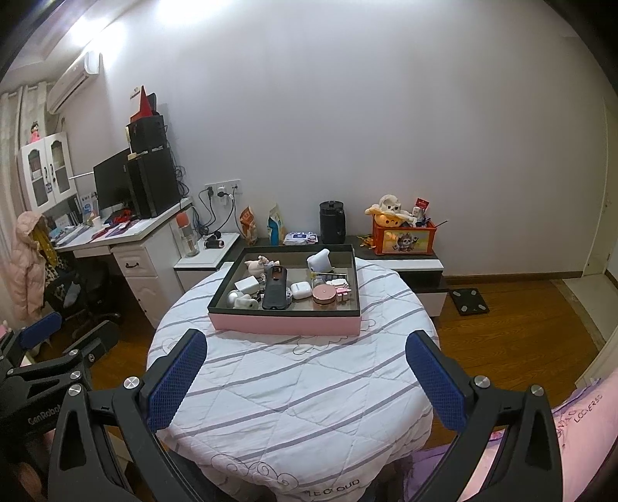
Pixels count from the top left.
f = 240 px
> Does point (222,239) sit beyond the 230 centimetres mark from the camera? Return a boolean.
False
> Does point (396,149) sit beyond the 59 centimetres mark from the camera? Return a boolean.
True
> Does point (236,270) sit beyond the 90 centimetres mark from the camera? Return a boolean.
False
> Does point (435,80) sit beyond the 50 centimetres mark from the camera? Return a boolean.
True
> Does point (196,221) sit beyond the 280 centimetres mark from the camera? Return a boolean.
False
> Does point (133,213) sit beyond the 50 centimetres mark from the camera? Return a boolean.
True
